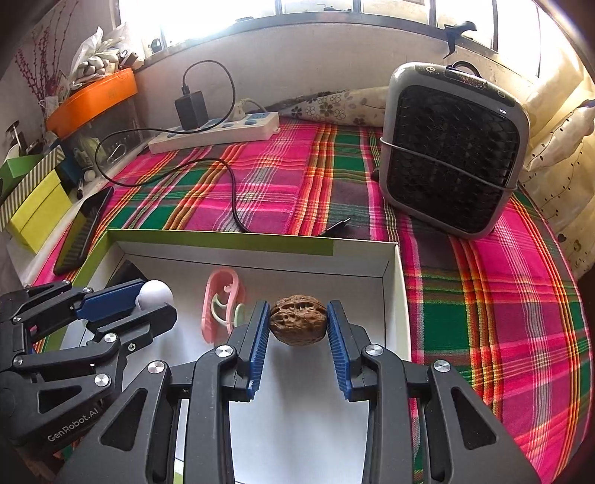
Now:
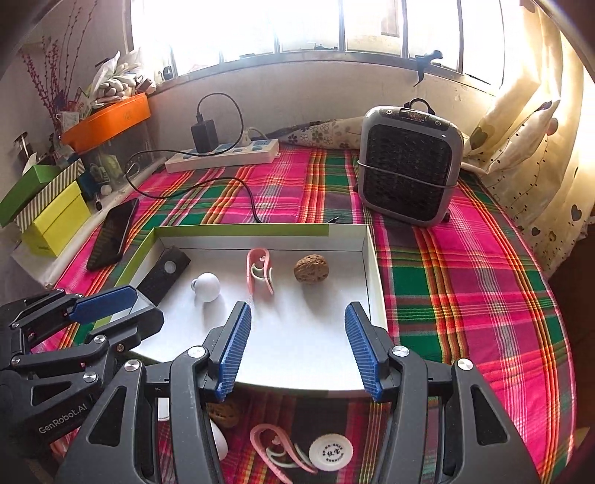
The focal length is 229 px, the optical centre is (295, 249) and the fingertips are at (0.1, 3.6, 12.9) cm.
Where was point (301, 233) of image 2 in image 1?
[293, 249]
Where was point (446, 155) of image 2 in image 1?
[511, 142]
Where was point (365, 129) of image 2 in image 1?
[394, 93]
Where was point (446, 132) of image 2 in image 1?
[513, 110]
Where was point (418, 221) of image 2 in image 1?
[461, 232]
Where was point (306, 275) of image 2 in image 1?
[291, 335]
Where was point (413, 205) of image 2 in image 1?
[456, 208]
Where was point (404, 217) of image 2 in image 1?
[442, 225]
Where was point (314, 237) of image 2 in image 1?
[312, 256]
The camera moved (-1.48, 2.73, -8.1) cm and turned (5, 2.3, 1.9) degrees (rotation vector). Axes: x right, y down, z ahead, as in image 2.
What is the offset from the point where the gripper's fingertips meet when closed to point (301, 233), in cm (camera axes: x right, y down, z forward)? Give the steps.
Same point in image 1: (293, 249)
Lens distortion: small
Without the rotation = (293, 249) rotated by (-5, -2.3, -1.9) degrees = (284, 269)
Disparity in y = 269 - 233 = 36 px
Pixels from centre = 269 - 249 = 20 px
Depth = (focal length · move down - pixels from centre · move ahead) / disparity = (229 · 2.73 - 20 · (-8.1)) / 36 = (625.17 - (-162)) / 36 = 787.17 / 36 = 21.9 cm
Right of the camera = (x - centre x) · depth / focal length = (301 - 295) · 21.9 / 229 = 0.6 cm
Down from the camera = (y - centre y) · depth / focal length = (233 - 249) · 21.9 / 229 = -1.5 cm
From the fingertips = (right, down, depth) - fingertips = (0.6, -1.5, 21.9) - (0.1, 3.6, 12.9) = (0.5, -5.1, 9.0) cm
Between the fingers? no
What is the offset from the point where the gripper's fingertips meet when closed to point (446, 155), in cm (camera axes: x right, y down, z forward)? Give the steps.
Same point in image 1: (511, 142)
Lens distortion: too large to triangulate
Estimated depth ≈ 17.7 cm
Right of the camera ≈ 14.9 cm
Down from the camera ≈ -9.3 cm
From the fingertips = (right, down, depth) - fingertips = (14.9, -9.3, 17.7) - (0.1, 3.6, 12.9) = (14.8, -12.9, 4.8) cm
Between the fingers? no
